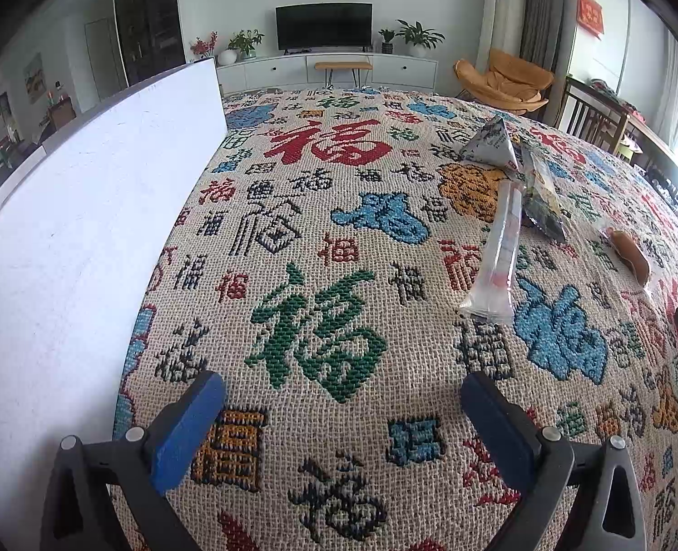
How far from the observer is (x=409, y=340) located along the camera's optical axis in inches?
4.80

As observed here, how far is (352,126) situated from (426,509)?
331 mm

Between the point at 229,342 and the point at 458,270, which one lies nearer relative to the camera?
the point at 229,342

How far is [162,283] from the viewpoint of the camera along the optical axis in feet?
0.478

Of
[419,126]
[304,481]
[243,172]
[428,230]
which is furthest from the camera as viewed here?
[419,126]

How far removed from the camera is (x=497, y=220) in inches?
6.12

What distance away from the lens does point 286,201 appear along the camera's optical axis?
0.190 meters

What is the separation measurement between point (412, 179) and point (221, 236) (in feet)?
0.485

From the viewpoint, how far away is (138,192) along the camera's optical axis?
133mm

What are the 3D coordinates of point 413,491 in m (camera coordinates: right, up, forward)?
(0.028, -0.081, 0.080)

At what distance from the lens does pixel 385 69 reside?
202.2 centimetres

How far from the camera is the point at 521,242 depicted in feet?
0.550

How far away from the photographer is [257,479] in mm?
84

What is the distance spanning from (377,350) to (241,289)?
7.6 centimetres

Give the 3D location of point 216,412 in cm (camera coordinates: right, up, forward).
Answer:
(-4.9, -5.3, 9.4)

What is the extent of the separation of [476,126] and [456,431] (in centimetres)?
38.3

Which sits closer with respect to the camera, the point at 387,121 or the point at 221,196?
the point at 221,196

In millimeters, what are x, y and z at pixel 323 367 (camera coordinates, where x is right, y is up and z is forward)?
(-7, -39, 115)

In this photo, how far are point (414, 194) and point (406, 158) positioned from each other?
0.194 ft

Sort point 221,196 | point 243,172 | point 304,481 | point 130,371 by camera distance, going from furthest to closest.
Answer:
point 243,172, point 221,196, point 130,371, point 304,481

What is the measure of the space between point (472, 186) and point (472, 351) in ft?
0.497

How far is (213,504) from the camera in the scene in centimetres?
7.4

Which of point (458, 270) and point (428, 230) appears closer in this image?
point (458, 270)
